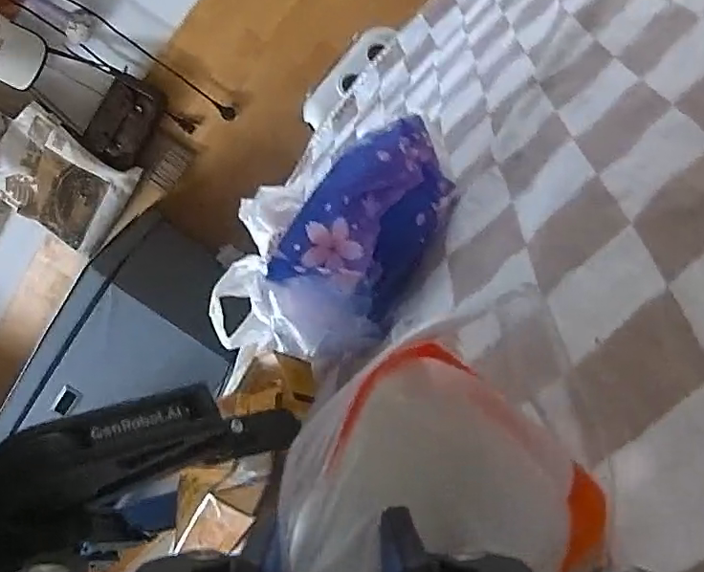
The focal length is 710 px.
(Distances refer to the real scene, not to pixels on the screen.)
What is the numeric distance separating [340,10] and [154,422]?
141.6cm

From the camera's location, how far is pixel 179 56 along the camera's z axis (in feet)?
5.099

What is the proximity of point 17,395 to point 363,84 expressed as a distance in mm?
1268

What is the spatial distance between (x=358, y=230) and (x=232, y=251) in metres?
1.495

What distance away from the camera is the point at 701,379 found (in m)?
0.142

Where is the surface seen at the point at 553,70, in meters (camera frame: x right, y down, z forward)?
(0.103, -0.112, 0.345)

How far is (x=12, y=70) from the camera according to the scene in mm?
1521

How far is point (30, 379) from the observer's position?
5.088 ft

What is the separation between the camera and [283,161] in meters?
1.657

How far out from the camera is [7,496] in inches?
8.60

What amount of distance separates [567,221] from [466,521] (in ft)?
0.468

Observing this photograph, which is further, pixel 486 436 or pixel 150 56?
pixel 150 56

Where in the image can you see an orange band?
(585, 517)

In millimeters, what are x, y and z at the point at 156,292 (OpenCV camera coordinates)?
(-424, 10, 1513)

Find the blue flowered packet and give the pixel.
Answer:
[372,221]

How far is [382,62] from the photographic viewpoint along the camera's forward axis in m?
0.721

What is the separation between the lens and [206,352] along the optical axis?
1.495m

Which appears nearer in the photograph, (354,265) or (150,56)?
(354,265)

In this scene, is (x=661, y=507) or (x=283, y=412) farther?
(x=283, y=412)
